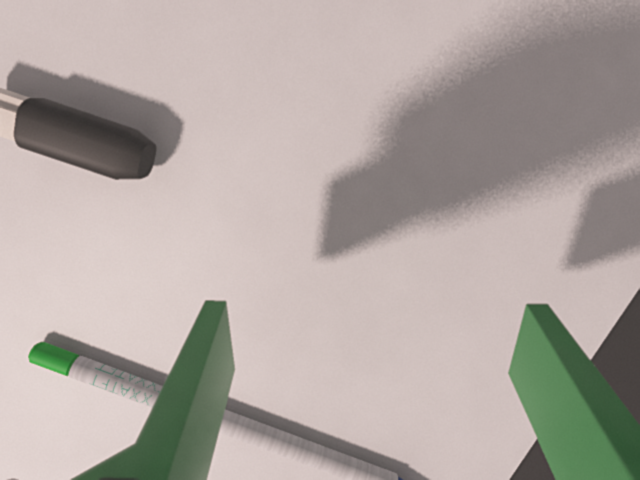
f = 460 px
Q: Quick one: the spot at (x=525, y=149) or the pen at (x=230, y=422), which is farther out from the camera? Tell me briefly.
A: I'd go with the pen at (x=230, y=422).
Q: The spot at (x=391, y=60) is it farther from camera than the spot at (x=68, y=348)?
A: Nope.
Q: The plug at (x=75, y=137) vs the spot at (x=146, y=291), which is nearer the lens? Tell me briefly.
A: Should be the plug at (x=75, y=137).
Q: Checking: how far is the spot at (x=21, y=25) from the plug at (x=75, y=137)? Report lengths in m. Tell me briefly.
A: ~0.038 metres
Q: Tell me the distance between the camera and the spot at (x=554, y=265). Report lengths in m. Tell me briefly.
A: Close to 0.139 metres.
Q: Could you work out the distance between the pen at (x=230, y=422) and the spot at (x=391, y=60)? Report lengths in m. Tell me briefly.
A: It's about 0.125 metres.
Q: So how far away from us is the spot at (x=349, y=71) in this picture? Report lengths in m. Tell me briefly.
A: Around 0.127 metres.
